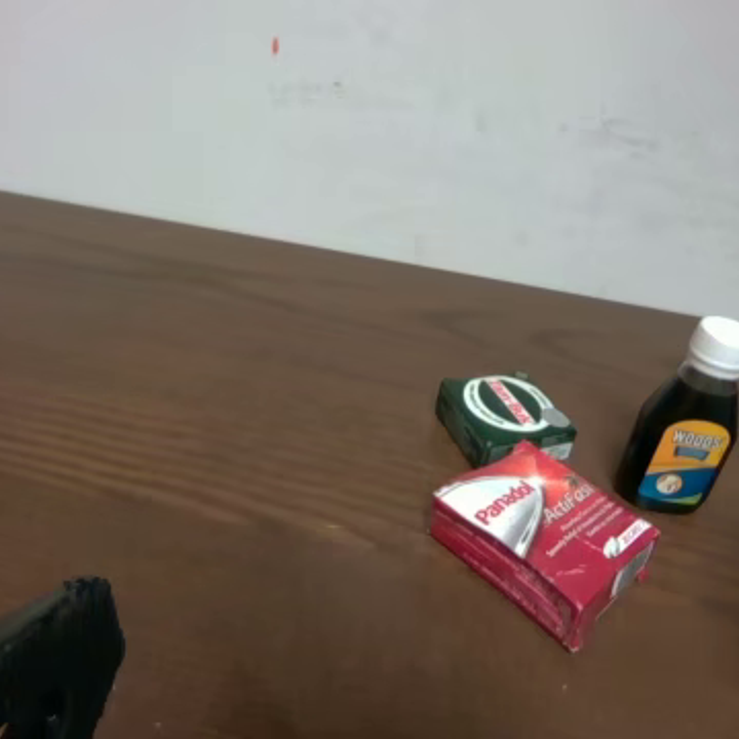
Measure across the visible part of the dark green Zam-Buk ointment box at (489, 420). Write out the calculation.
Actual size ~ 7.2 cm
Endpoints: (445, 423), (565, 416)
Size in the image = sqrt((565 - 445)**2 + (423 - 416)**2) = 120 px
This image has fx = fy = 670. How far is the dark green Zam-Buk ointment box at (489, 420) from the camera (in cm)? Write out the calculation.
Depth = focal length * actual size / size in the image = 670 * 7.2 / 120 = 40.2 cm
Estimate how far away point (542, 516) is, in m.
0.307
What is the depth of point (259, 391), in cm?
41.9
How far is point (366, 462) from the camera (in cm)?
37.5
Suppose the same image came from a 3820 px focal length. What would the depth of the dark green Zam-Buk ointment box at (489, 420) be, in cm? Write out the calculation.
Depth = focal length * actual size / size in the image = 3820 * 7.2 / 120 = 229.2 cm
